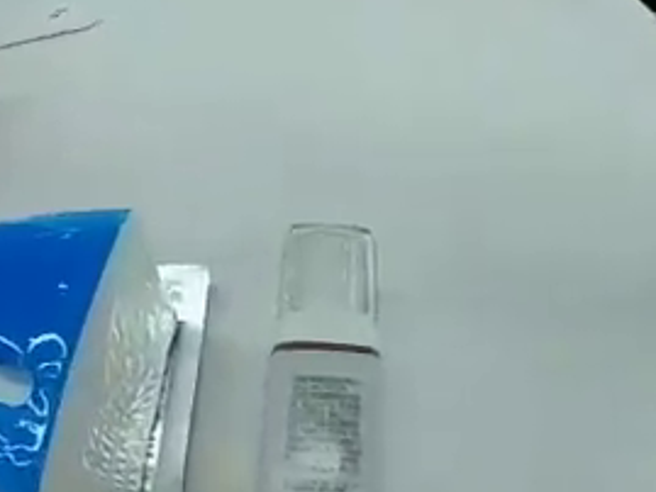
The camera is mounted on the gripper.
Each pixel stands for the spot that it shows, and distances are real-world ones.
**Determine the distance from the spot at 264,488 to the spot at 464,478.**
About 60 millimeters

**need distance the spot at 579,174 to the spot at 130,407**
About 203 millimeters

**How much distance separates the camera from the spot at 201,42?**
About 267 millimeters

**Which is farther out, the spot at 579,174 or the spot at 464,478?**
The spot at 579,174

